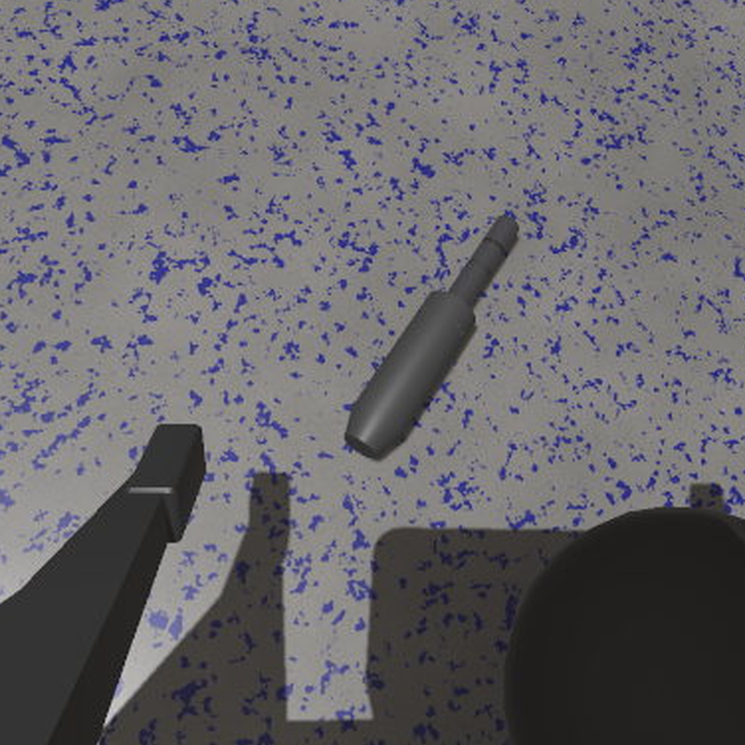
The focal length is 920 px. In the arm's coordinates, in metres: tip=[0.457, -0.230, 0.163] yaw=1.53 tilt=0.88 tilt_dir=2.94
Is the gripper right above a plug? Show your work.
Plug: at (423, 351)
Going straight down, the gripper lands at: (405, 529)
Gap right in the image ≈ 0.000 m
Gap up in the image ≈ 0.037 m
Image right, in the arm's axes = (cos(yaw), sin(yaw)) = (cos(1.53), sin(1.53)) = (0.041, 0.999)
Image up, in the arm's axes = (-sin(yaw), cos(yaw)) = (-0.999, 0.041)
Move = gap right × image right + gap up × image up = 0.000 × (0.041, 0.999) + 0.037 × (-0.999, 0.041) = (-0.037, 0.002) m
Target = tip + move = (0.457, -0.230) + (-0.037, 0.002) = (0.420, -0.228) m
Length of the move = √((-0.037)² + 0.002²) = 0.037 m
Lined up (within 0.02 m)? 0.037 ≥ 0.02, so no
